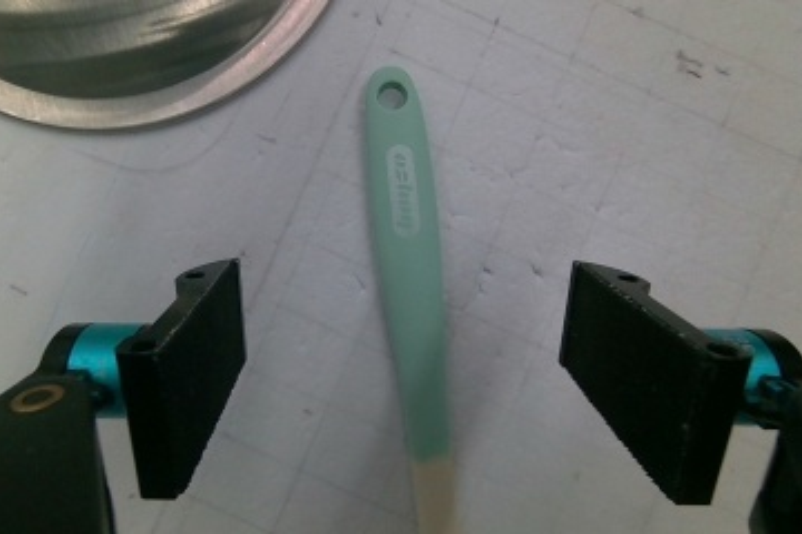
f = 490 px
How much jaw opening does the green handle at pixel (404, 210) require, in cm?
1.7 cm wide.
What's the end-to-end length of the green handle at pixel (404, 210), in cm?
I'd say 10.9 cm.
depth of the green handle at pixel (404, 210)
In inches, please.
The green handle at pixel (404, 210) sits about 5.2 in away.
